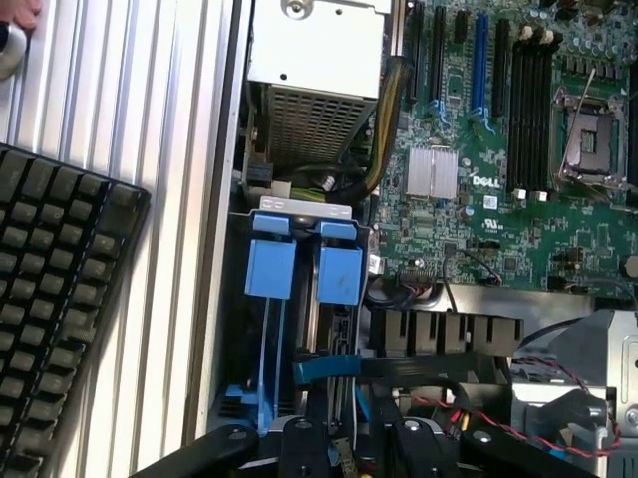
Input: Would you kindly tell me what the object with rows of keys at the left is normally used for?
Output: It is normally used for typing text and commands into a computer.
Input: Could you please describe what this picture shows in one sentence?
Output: An opened computer with a green circuit board, a metal power unit and blue plastic parts sits beside a black keyboard on a ridged metallic surface, with a black gripper at the bottom edge.
Input: Is pixel 155,235 or is the point seen at 337,274 the farther one from the camera? Format: JSON
Output: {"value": "pixel 155,235"}
Input: Give the 3D distance separating the point seen at 337,274 and the black keyboard seen at 51,299. (in cm) Format: JSON
Output: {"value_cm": 23.0}
Input: Has the black keyboard seen at 51,299 got more than 60 cm of space between it and the camera? Format: JSON
Output: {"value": false}
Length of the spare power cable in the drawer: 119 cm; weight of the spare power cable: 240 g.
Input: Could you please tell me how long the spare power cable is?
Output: 119 cm
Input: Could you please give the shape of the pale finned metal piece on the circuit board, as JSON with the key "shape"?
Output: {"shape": "rectangular"}
